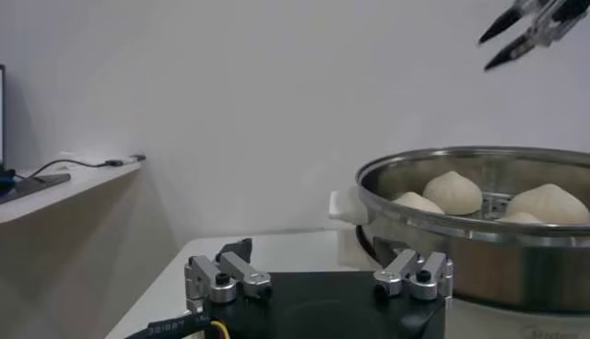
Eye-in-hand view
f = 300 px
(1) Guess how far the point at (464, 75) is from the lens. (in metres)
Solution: 0.620
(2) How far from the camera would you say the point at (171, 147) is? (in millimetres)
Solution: 705
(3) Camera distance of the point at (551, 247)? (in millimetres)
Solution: 209
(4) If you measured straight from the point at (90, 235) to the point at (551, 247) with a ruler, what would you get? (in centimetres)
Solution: 91.3
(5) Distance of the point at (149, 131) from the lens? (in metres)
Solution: 0.698
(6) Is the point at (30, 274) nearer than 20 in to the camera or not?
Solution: no
